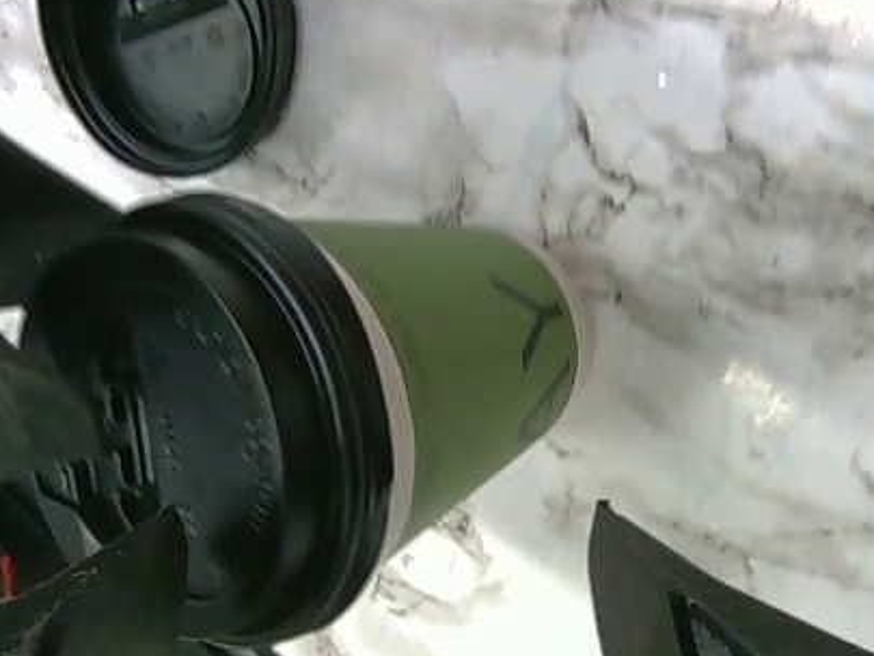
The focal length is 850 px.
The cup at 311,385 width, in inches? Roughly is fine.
Best guess: 3 inches.
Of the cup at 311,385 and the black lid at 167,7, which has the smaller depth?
That would be the cup.
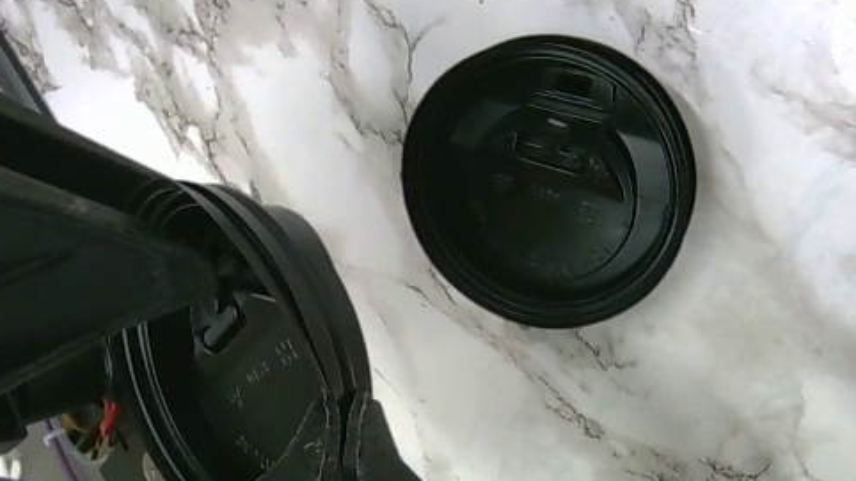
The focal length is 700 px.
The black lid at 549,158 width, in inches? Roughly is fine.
Best guess: 4 inches.
